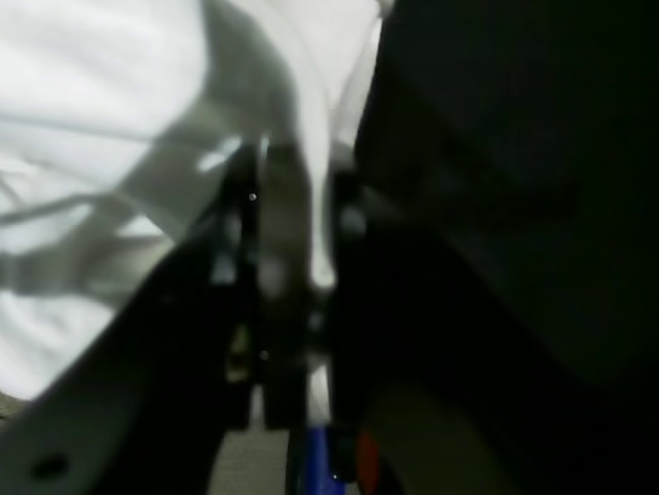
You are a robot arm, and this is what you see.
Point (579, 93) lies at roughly 0.255 m from the camera.
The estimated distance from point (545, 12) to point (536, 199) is 0.070 m.
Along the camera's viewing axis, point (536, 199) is 0.258 m out.
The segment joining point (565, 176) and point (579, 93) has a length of 0.032 m.
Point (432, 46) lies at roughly 0.233 m from the camera.
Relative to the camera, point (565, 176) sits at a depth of 0.260 m.
